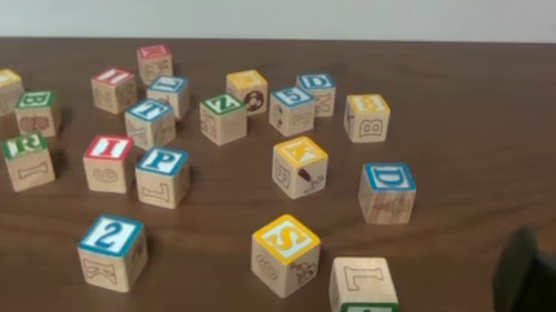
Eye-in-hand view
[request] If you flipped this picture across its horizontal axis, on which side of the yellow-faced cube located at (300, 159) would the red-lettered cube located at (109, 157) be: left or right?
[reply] Left.
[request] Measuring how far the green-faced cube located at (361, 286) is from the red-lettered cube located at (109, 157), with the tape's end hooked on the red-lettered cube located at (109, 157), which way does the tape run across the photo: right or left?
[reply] Right.
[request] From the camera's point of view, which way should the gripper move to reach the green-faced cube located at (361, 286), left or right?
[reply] Right.
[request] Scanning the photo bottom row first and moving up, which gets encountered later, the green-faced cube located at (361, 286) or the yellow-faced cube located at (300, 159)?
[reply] The yellow-faced cube.
